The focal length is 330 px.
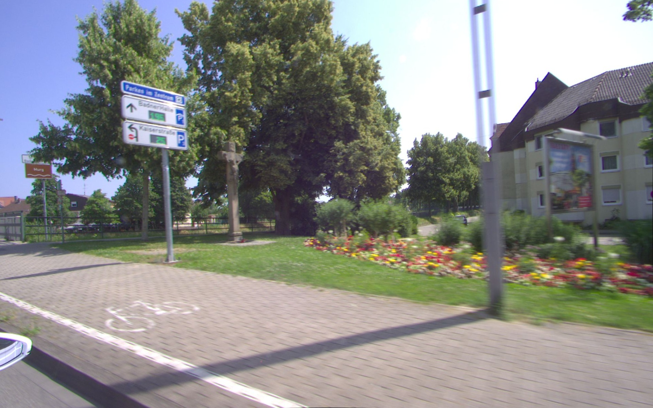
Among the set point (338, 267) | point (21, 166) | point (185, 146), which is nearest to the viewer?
point (338, 267)

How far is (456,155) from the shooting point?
61355 mm

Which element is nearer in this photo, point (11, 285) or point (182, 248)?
point (11, 285)

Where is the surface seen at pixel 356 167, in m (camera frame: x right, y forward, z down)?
(1.56, 17.53, -2.15)

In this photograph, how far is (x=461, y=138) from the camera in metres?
65.1

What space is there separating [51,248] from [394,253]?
1078 cm

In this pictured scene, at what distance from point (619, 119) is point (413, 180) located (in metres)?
28.3

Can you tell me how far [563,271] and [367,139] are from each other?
14082 millimetres

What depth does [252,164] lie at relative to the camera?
16.6 m

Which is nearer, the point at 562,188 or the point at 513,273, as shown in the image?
the point at 513,273

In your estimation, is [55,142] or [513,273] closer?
[513,273]

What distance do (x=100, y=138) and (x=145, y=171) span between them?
1.86 m

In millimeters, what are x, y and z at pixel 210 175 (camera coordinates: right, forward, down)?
(-5929, 16979, -1705)

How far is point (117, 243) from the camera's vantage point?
38.2 feet

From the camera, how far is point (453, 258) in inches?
288

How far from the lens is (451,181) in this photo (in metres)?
52.9

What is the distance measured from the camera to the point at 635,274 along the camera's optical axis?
563 cm

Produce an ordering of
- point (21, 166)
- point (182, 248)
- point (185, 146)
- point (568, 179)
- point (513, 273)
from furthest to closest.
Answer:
point (21, 166) → point (182, 248) → point (568, 179) → point (185, 146) → point (513, 273)

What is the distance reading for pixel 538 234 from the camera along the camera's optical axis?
8628 millimetres

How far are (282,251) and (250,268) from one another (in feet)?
9.74

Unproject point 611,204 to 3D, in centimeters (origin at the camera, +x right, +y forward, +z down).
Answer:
(2379, 2789, -46)

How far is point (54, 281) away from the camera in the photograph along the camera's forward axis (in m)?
6.24

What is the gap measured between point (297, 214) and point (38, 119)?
45.7ft
